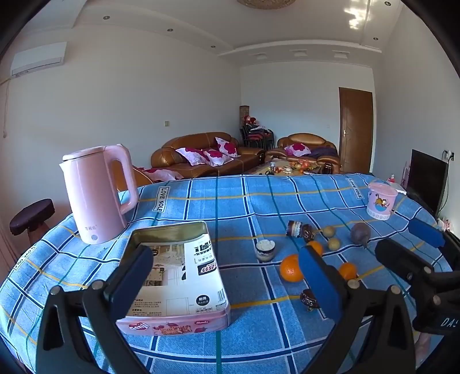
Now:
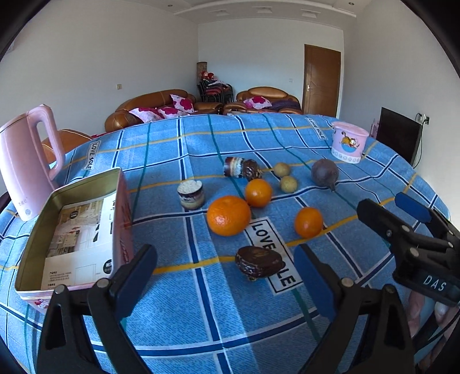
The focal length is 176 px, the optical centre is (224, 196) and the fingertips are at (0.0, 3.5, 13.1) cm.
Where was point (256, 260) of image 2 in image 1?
[314, 297]
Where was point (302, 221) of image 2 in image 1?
[343, 273]
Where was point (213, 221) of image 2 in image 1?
[286, 272]
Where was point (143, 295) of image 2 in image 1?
[234, 321]
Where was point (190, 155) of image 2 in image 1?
[256, 214]
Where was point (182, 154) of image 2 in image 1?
[249, 212]
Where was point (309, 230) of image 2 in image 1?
[347, 278]
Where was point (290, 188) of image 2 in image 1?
[335, 247]
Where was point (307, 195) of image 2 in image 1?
[346, 252]
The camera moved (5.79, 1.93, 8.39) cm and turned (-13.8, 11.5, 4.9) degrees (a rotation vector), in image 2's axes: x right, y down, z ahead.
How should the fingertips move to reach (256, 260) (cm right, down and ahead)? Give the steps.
Same point in image 1: (314, 297)
Lens distortion: too large to triangulate
Estimated depth ≈ 13.5 cm
Right of the camera ≈ 2.6 cm
Down from the camera ≈ 5.2 cm
Offset = (right, down, depth) − fingertips = (2.6, 5.2, 13.5) − (0.0, 3.5, 13.1) = (2.6, 1.7, 0.4) cm
If I closed now, would that point be between the fingertips? maybe
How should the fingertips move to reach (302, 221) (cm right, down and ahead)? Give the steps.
Same point in image 1: (343, 273)
Lens distortion: too large to triangulate
Estimated depth ≈ 17.4 cm
Right of the camera ≈ 8.3 cm
Down from the camera ≈ 2.7 cm
Offset = (right, down, depth) − fingertips = (8.3, 2.7, 17.4) − (0.0, 3.5, 13.1) = (8.3, -0.8, 4.3) cm
If I closed now, would that point be between the fingertips? no
